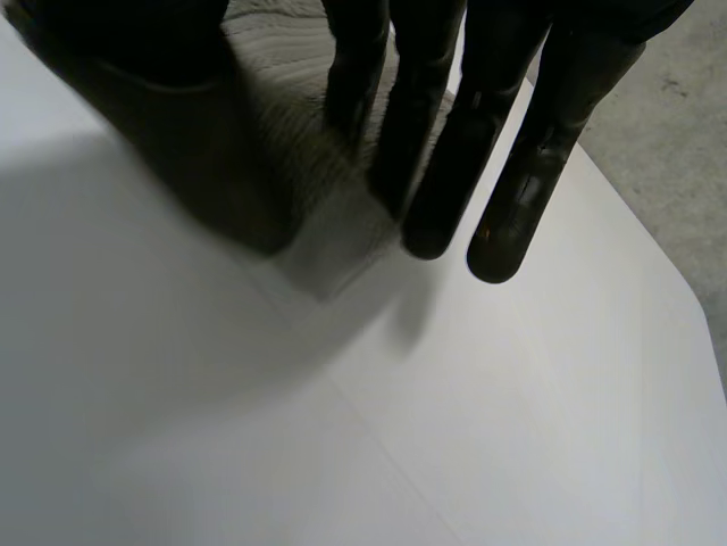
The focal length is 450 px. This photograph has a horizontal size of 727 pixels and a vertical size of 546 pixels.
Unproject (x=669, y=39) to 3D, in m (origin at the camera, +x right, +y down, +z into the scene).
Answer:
(0.334, -0.247, 0.477)

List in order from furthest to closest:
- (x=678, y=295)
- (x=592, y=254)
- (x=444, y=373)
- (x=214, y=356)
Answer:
(x=678, y=295) > (x=592, y=254) > (x=444, y=373) > (x=214, y=356)

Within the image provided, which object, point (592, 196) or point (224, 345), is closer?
point (224, 345)

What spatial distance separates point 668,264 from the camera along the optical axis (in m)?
0.526

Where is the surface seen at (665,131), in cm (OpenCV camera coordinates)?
(35.2, -15.8, 51.0)

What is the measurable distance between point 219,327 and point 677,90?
1.914ft

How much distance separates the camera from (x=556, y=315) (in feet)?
0.756

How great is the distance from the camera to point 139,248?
0.332ft

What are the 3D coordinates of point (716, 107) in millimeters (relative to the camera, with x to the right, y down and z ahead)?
(386, -175, 480)

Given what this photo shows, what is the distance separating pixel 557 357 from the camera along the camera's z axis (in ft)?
0.683

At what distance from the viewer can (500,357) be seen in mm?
179

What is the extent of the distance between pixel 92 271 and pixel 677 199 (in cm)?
62.3

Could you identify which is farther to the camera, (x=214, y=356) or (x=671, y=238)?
(x=671, y=238)

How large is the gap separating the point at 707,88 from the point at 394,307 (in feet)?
1.741

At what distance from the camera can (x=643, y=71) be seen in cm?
49.8

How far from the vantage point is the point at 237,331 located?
109 millimetres

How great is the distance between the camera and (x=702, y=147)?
1.639 feet

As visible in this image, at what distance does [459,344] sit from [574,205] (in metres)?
0.259

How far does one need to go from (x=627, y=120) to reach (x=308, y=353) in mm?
558

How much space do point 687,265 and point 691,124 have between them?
6.76 inches

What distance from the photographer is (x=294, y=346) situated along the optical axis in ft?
0.387

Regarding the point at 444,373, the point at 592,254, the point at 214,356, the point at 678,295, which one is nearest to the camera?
the point at 214,356

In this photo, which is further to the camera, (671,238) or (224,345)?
(671,238)
